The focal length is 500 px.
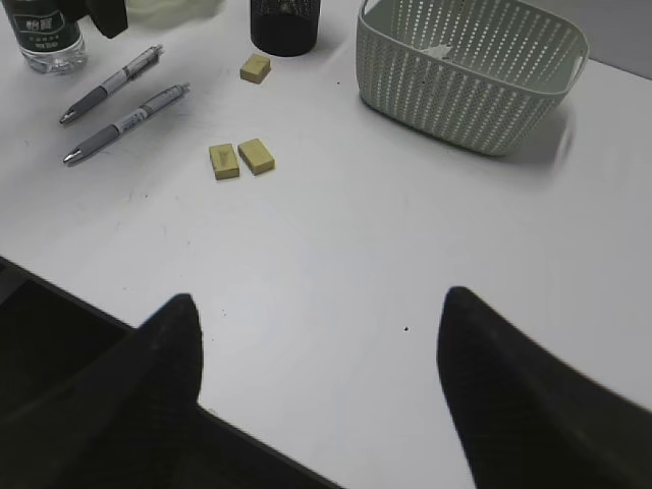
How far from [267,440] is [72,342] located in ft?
3.276

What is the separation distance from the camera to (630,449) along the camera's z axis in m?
0.061

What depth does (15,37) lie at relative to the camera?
0.537m

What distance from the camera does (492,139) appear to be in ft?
1.562

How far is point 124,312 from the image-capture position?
14.24 inches

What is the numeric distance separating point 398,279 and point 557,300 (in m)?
0.129

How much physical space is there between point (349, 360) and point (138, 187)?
9.16 inches

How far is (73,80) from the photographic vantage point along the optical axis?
50.5 cm

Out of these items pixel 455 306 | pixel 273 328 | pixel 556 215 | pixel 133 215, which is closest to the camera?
pixel 455 306

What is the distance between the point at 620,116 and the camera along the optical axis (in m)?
0.566

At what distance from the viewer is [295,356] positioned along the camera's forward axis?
35.4 centimetres

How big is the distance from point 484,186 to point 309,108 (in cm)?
19.3

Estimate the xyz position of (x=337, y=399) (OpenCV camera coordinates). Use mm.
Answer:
(6, 118, 338)

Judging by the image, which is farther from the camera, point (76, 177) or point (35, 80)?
point (35, 80)

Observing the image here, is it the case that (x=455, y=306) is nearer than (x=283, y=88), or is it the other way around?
(x=455, y=306)

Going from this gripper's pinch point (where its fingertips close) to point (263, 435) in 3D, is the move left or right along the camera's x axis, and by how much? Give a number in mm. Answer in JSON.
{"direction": "left", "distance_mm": 40}

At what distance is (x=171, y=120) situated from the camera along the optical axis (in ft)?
1.594

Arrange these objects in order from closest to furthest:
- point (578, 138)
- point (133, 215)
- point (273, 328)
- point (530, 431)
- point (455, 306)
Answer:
point (530, 431) → point (455, 306) → point (273, 328) → point (133, 215) → point (578, 138)

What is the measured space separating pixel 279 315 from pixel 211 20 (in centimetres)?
39.4

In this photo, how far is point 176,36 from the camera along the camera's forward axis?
1.866ft

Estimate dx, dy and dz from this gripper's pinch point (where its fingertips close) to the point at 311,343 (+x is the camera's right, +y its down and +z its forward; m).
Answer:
(-0.011, 0.060, 0.240)

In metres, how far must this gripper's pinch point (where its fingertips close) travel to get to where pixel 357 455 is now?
0.232

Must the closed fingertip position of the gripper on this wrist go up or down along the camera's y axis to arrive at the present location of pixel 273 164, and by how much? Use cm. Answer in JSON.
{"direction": "up", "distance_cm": 8.1}

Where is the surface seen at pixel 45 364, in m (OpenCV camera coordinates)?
(-0.624, 0.306, 1.112)

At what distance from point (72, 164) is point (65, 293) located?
130 millimetres

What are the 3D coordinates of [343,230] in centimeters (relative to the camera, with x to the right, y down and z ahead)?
(1.3, 0.5, 42.6)

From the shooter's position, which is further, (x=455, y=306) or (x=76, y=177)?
(x=76, y=177)
